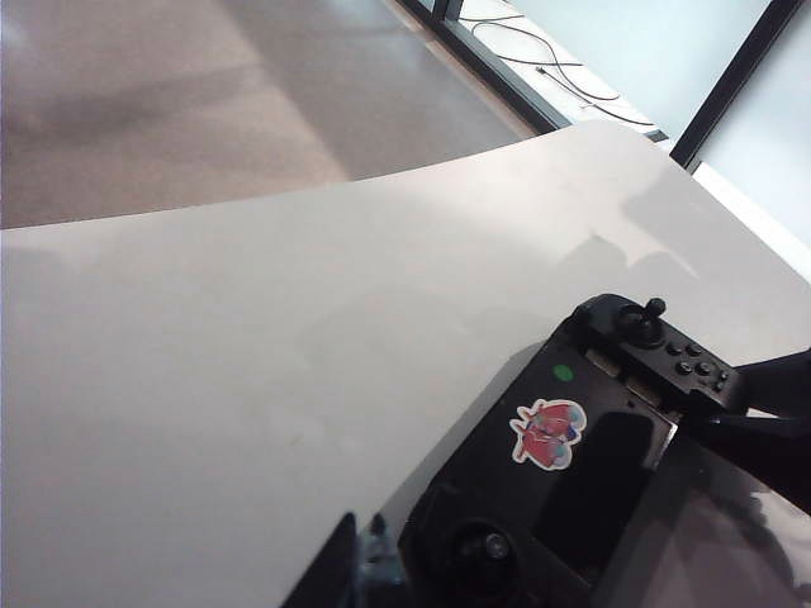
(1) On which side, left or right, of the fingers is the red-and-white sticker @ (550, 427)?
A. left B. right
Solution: B
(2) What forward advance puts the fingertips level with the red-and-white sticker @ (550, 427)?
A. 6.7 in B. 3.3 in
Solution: A
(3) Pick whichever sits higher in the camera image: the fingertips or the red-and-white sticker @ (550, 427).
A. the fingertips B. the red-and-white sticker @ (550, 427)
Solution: B
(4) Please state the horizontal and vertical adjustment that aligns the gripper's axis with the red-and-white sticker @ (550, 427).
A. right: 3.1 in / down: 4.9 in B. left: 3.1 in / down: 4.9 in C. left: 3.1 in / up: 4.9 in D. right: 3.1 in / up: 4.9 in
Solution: A
